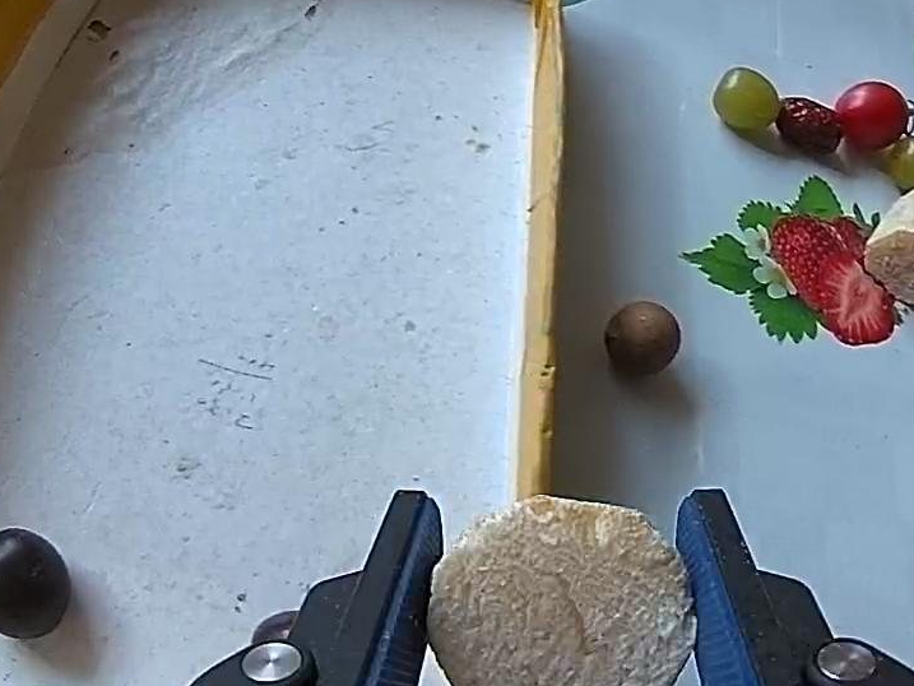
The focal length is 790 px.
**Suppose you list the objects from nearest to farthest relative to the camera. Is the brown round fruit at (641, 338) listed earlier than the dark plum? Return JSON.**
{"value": "no"}

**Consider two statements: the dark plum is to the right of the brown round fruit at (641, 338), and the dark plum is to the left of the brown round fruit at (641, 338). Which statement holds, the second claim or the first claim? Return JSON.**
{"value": "the second claim"}

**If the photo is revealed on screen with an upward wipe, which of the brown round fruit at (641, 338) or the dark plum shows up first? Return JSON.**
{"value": "the dark plum"}

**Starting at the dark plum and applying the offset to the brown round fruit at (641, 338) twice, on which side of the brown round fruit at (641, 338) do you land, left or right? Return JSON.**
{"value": "right"}

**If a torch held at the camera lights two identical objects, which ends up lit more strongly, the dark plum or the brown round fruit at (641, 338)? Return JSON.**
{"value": "the dark plum"}

